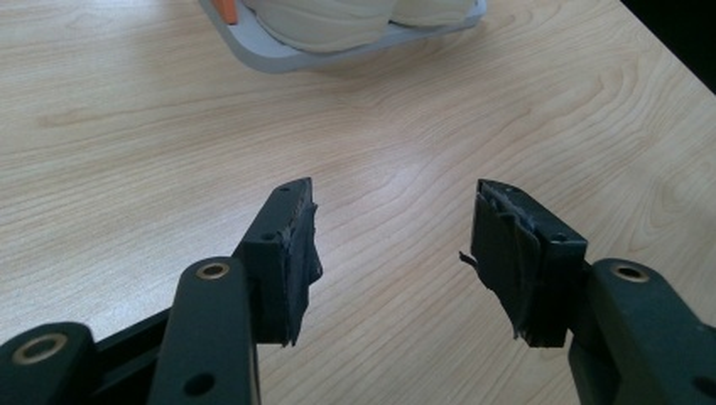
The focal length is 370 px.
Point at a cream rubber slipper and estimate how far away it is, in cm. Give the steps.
Position in the image: (320, 26)
Opposite edges: (264, 26), (385, 26)
Apparent size = 385 - 264 = 121 px
Physical size: about 7.4 cm
Depth = focal length * physical size / apparent size = 370 * 7.4 / 121 = 22.6 cm
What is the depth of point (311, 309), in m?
0.167
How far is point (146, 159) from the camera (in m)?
0.172
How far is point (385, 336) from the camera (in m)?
0.174
